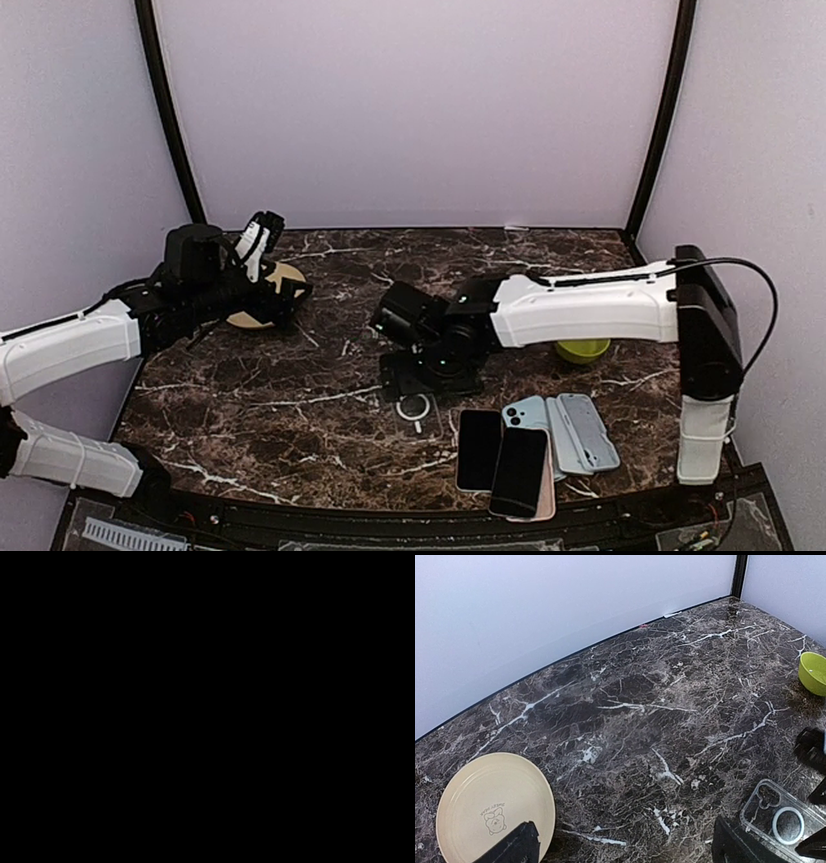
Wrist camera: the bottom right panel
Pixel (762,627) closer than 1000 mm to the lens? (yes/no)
yes
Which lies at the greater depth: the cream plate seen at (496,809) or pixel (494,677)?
Pixel (494,677), by depth.
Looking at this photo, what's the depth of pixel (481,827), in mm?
The depth is 269 mm.
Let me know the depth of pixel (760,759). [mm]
Its depth is about 314 mm.
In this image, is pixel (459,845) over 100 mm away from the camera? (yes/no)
yes
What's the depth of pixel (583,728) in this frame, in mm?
The depth is 380 mm.
